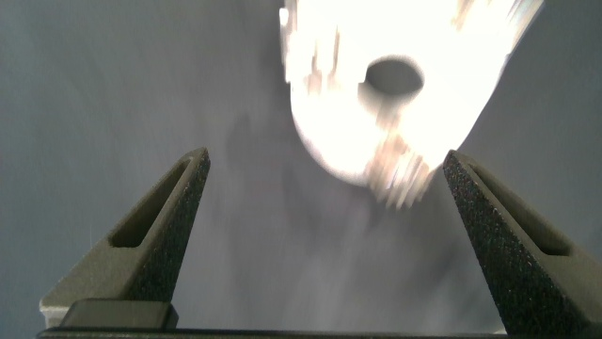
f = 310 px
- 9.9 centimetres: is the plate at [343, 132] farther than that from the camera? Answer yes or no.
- yes
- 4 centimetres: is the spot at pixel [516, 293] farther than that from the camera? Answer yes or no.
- yes
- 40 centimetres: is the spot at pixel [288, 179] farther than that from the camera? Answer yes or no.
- no
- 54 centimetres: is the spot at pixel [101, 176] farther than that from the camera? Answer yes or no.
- no
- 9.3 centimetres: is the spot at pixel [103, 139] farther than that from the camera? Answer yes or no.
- yes
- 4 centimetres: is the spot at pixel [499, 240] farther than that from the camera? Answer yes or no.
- yes
